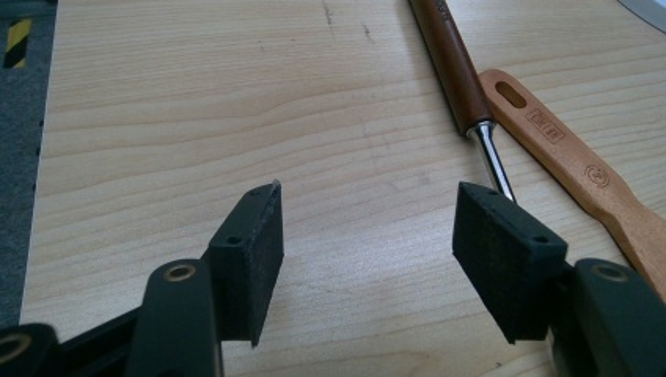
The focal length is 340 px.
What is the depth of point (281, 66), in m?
0.187
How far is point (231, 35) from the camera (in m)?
0.195
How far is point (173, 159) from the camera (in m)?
0.156
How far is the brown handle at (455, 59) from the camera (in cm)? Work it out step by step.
Real size: about 1.8 cm
Endpoints: (435, 68), (468, 55)
Size in the image = sqrt((468 - 435)^2 + (68 - 55)^2) = 35 px
Distance = focal length * real size / size in the image = 340 * 1.8 / 35 = 17.5 cm
